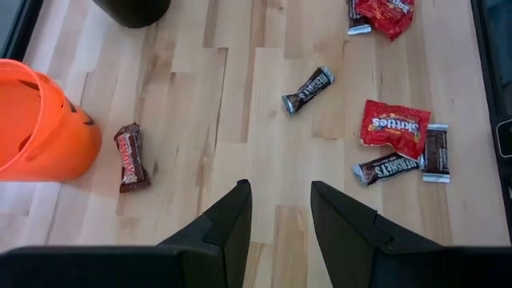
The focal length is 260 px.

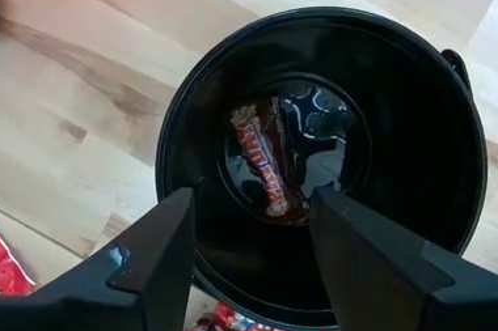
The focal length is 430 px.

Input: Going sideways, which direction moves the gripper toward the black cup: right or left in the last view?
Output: Right.
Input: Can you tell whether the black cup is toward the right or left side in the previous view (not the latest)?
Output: Left.
